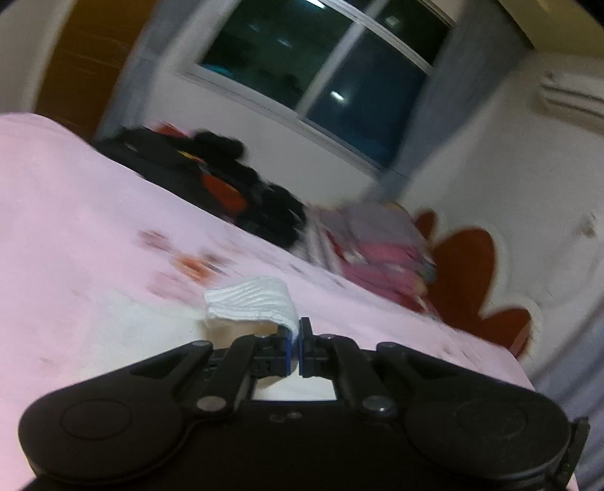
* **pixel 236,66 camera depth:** 1.516 m.
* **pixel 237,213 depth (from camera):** 1.099 m.
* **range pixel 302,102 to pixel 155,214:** 1.643 m.
